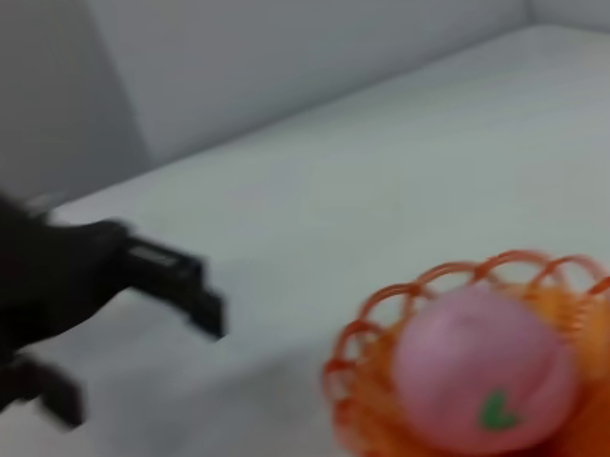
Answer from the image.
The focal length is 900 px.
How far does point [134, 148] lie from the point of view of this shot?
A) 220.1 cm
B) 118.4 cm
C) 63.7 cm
B) 118.4 cm
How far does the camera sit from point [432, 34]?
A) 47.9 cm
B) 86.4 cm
B) 86.4 cm
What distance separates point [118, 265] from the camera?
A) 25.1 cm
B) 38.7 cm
B) 38.7 cm
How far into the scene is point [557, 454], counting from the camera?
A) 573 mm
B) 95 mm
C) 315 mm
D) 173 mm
C) 315 mm
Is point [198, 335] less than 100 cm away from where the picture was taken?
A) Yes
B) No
A) Yes
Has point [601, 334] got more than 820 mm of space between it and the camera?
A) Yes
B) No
B) No
